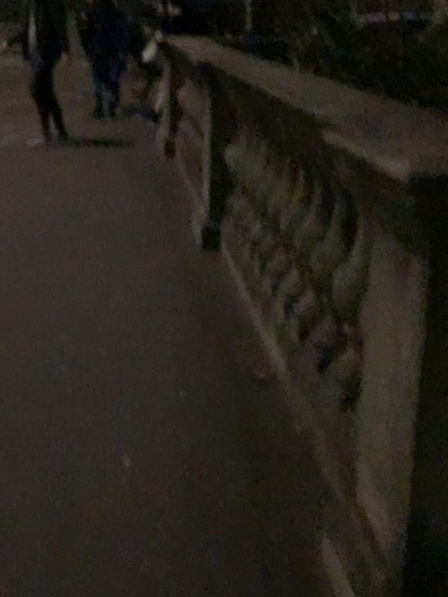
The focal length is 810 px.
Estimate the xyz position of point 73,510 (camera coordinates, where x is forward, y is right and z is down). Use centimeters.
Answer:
(226, -41, 58)

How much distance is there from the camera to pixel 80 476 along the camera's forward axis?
2.42 metres

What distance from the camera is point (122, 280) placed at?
4.12m

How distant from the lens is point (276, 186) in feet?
11.1

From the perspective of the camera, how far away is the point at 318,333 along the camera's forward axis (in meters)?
2.65

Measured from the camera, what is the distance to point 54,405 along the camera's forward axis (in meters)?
2.85

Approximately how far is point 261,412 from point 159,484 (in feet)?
1.82

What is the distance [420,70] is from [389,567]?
241 centimetres

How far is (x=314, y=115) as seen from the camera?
2.22 metres

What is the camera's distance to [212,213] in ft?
15.1

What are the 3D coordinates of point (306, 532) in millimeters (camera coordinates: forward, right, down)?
(2174, 220, 621)

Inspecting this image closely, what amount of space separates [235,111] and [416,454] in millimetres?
2828

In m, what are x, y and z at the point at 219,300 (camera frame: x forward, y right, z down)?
(3.87, -0.02, 0.00)

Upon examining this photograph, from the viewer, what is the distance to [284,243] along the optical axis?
3180mm

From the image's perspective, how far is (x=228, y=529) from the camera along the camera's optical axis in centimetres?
218

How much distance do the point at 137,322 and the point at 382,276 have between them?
6.24 feet
